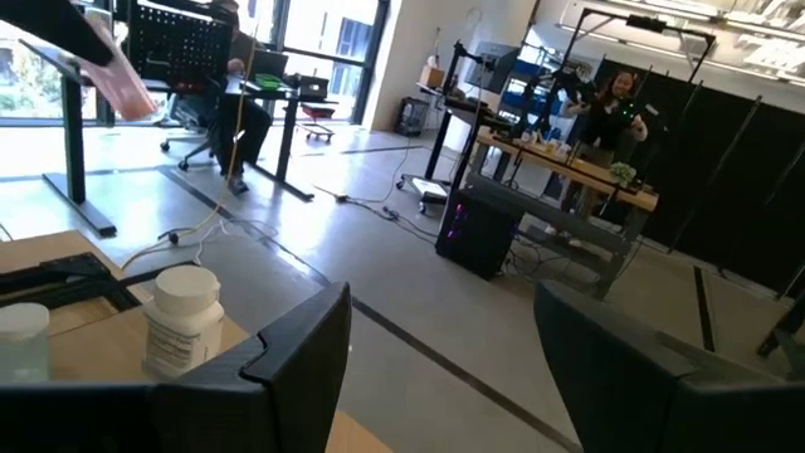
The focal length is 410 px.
Relative to where the jaws point in the wrist view, the white-capped translucent plastic bottle seen at (23, 316) is 8 cm down.
To face the labelled white bottle seen at (183, 308) head-on, the hand should translate 17 cm left and 10 cm down.
The lateral move that lines the hand up with the white-capped translucent plastic bottle seen at (23, 316) is 25 cm left.
The remaining forward travel before the fingers are even with the white-capped translucent plastic bottle seen at (23, 316) is 12 cm.
Along where the gripper points, the separation between its tips and the labelled white bottle seen at (183, 308) is 15 cm.
